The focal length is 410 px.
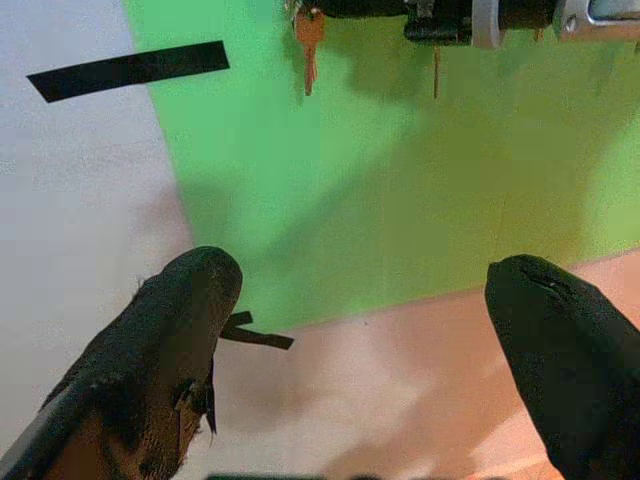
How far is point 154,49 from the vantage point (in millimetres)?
240

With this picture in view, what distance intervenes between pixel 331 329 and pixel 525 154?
0.777 feet

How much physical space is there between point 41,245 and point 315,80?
222 millimetres

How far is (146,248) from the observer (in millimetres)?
307

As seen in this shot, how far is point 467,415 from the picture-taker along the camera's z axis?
1.824ft

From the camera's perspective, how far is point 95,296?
0.319m

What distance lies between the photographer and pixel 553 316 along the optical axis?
72mm

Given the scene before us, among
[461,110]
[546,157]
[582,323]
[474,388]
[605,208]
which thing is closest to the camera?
[582,323]

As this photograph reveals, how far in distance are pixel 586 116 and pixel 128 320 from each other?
0.399 meters

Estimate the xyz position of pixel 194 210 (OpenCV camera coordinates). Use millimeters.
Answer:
(-95, -22, 300)

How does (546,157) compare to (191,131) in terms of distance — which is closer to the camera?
(191,131)

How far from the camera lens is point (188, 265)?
0.085 metres

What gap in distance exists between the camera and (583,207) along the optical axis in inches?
15.98

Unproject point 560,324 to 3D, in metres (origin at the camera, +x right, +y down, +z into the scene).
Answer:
(0.041, 0.015, 0.071)

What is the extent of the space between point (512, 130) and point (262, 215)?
215 mm

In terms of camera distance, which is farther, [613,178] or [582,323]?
[613,178]

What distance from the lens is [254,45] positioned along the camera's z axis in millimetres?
252
